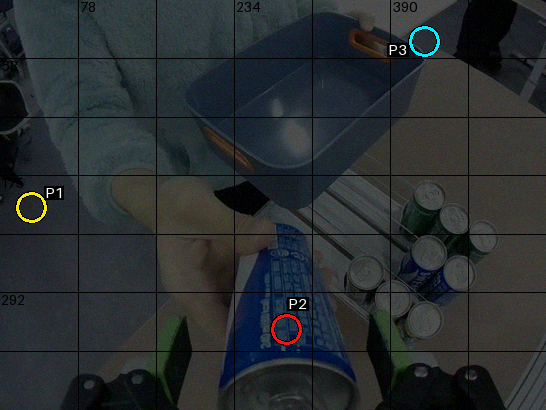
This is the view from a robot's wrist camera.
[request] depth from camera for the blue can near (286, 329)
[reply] 11.0 cm
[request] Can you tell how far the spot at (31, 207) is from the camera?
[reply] 192.4 cm
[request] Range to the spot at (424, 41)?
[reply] 225.1 cm
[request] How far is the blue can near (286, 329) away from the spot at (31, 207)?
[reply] 246.9 cm
